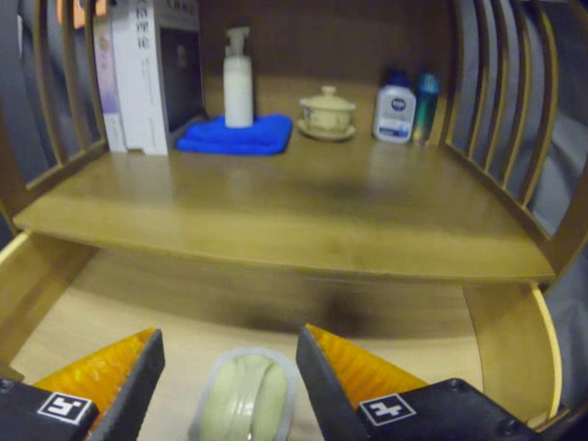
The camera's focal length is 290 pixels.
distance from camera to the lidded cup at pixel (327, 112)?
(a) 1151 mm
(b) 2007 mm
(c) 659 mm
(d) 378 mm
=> (d) 378 mm
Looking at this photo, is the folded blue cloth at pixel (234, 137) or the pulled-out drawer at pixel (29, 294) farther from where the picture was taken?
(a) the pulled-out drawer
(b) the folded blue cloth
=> (b) the folded blue cloth
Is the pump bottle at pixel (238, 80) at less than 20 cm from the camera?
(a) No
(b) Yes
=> (a) No
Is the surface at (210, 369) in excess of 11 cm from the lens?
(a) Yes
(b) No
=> (a) Yes
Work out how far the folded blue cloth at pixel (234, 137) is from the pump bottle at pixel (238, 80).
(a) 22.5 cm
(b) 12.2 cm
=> (b) 12.2 cm
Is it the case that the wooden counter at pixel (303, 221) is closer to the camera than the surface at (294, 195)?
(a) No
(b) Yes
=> (b) Yes
